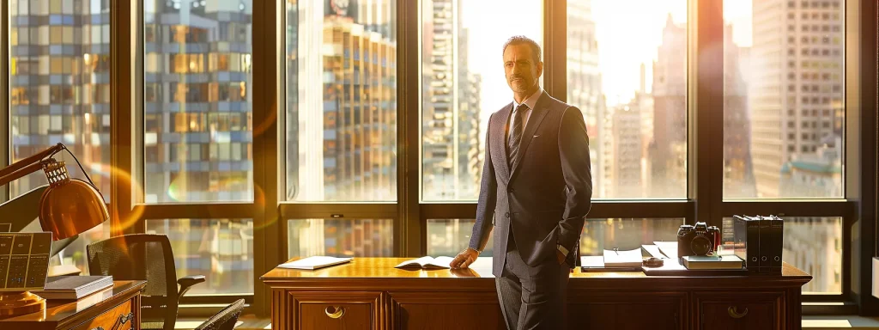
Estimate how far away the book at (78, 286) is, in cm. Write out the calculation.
Endpoints: (33, 291), (113, 282)
Real span ≈ 29.8 cm
Apparent span = √((113 - 33)² + (291 - 282)²) = 81 px
Focal length ≈ 610 px
Depth = focal length · real span / apparent span = 610 · 29.8 / 81 = 224.4 cm
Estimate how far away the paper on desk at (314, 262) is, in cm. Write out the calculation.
Endpoints: (281, 268), (350, 257)
Real span ≈ 33.9 cm
Apparent span = √((350 - 281)² + (268 - 257)²) = 70 px
Depth = focal length · real span / apparent span = 610 · 33.9 / 70 = 295.4 cm
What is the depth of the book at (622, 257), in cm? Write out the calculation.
Endpoints: (603, 260), (643, 258)
Real span ≈ 18.3 cm
Apparent span = √((643 - 603)² + (260 - 258)²) = 40 px
Depth = focal length · real span / apparent span = 610 · 18.3 / 40 = 279.1 cm
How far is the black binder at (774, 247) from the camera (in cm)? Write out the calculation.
Endpoints: (775, 215), (775, 271)
Real span ≈ 24.3 cm
Apparent span = 271 - 215 = 56 px
Depth = focal length · real span / apparent span = 610 · 24.3 / 56 = 264.7 cm
